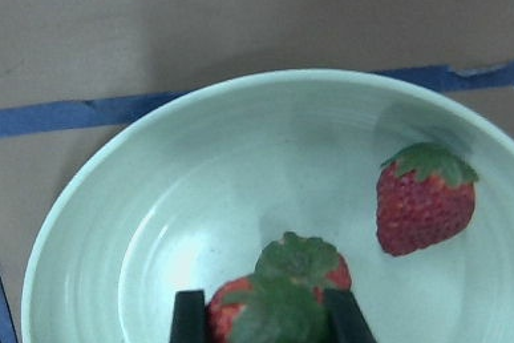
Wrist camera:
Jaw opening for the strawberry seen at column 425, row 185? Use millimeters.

The strawberry seen at column 425, row 185: about 30 mm.

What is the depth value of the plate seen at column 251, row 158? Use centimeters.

The depth is 21.2 cm.

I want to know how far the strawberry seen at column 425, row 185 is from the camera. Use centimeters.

The camera is 19.3 cm from the strawberry seen at column 425, row 185.

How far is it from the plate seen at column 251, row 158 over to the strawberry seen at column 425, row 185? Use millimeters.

Around 57 mm.

